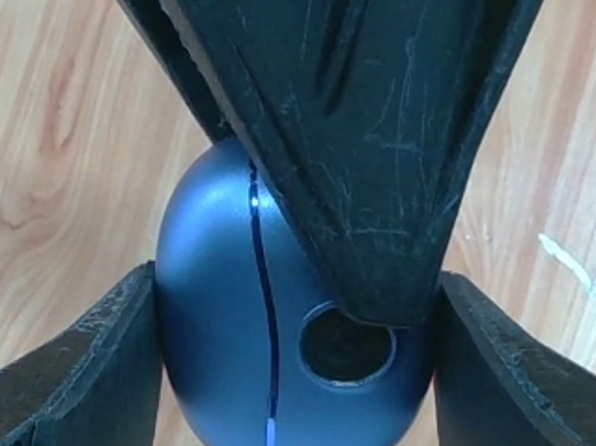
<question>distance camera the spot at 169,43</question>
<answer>Approximately 14.2 centimetres</answer>
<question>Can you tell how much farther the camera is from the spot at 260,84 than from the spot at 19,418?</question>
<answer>Approximately 2.3 centimetres</answer>
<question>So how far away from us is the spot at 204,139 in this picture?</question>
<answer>Approximately 38.4 centimetres</answer>
